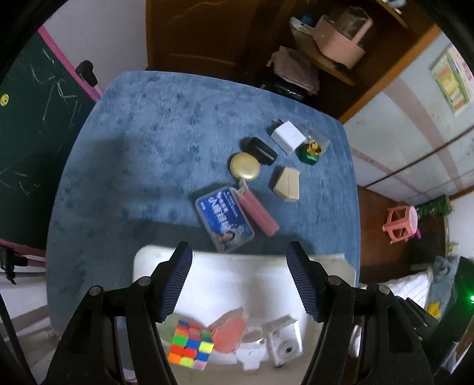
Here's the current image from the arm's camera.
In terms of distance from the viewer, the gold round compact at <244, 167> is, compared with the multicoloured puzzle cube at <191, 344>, farther.
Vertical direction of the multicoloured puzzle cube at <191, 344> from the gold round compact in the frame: down
